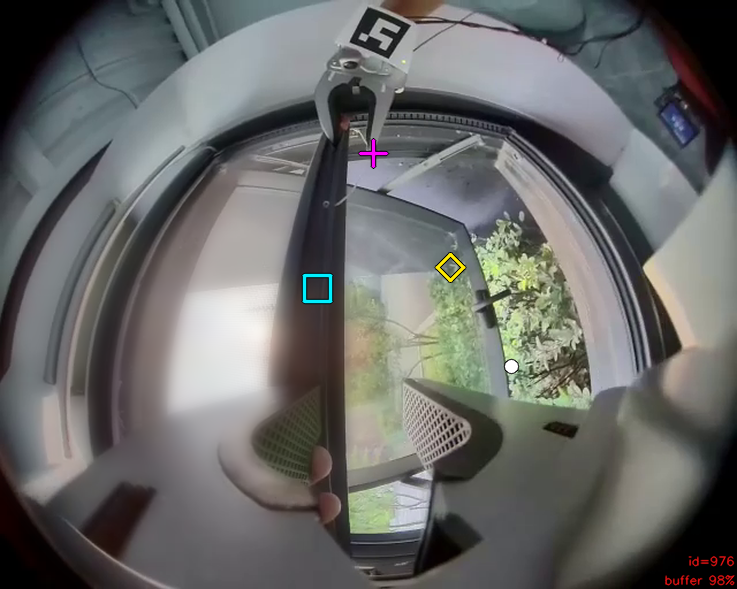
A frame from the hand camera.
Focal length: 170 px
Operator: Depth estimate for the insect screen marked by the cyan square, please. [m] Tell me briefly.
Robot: The depth is 0.121 m.
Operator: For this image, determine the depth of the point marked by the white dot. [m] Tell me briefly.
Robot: Maybe 0.477 m.
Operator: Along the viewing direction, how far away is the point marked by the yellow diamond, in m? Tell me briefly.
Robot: I'd estimate 0.536 m.
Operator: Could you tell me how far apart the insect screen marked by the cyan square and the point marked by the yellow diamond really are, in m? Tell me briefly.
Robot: Somewhere around 0.523 m.
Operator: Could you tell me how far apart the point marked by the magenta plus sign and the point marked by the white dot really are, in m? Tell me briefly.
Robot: Estimated: 0.791 m.
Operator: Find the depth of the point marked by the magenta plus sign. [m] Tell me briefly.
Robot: Its depth is about 0.386 m.
